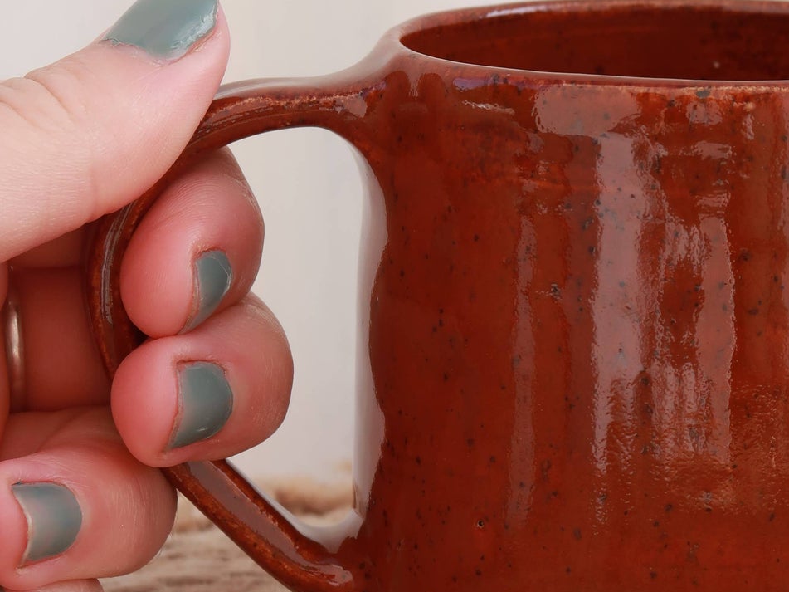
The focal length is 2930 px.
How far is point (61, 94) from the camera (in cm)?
36.8
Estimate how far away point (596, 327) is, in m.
0.359
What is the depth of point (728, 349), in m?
0.358
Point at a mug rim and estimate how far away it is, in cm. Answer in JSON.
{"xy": [748, 7], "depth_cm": 42.8}
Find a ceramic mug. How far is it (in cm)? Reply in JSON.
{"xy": [660, 376], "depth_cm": 35.9}
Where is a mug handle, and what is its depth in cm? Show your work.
Position in the image: (119, 333)
Opposite edges: (221, 95), (281, 581)
Size in the image = √((281 - 221)² + (581 - 95)²) = 490 px
Real size ≈ 6.4 cm
Depth = focal length × real size / size in the image = 2930 × 6.4 / 490 = 38.3 cm
